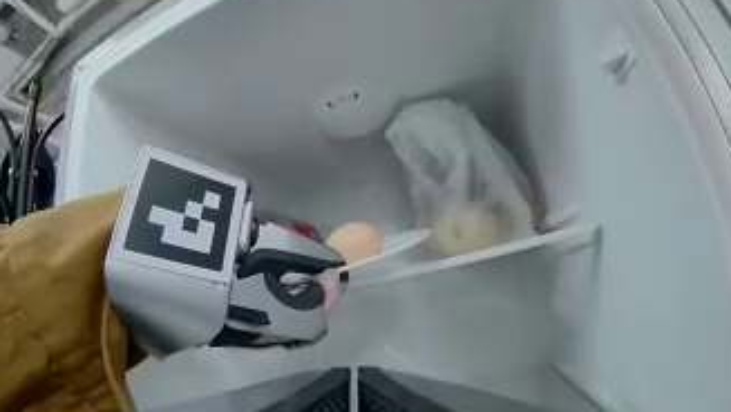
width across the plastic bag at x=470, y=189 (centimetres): 13.3
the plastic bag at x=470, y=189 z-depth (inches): 15.1
